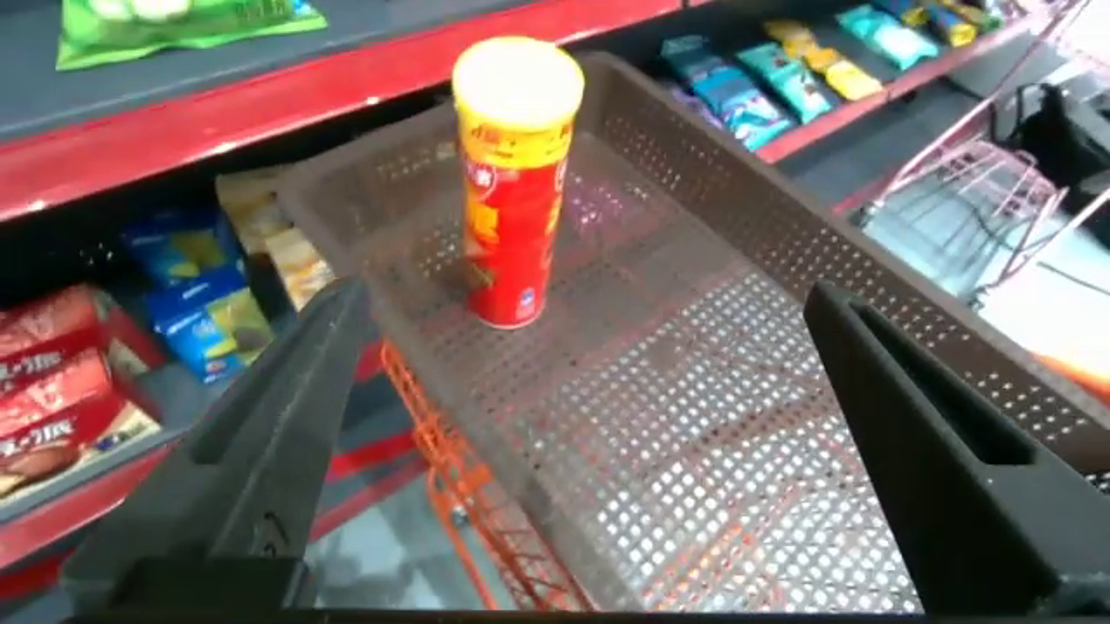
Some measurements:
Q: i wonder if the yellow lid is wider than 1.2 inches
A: Yes
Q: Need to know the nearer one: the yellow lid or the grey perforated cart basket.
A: yellow lid
